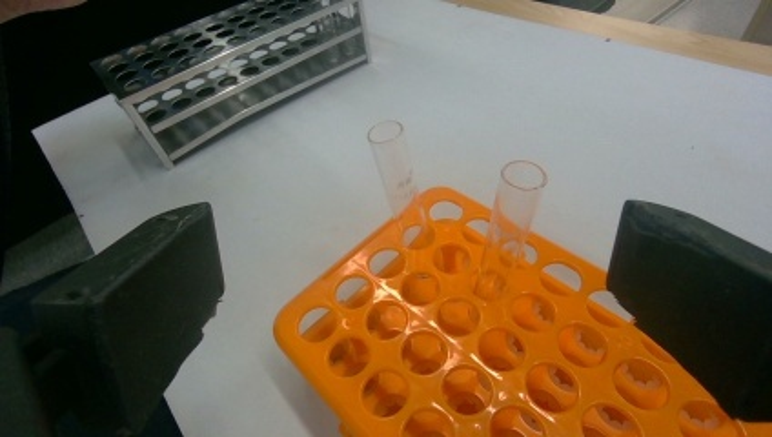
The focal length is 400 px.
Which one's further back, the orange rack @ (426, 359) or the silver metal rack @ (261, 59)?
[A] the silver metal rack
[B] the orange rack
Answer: A
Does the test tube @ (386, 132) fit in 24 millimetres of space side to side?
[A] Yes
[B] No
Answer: A
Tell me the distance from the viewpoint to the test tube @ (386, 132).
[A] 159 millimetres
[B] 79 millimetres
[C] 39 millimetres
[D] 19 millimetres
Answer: A
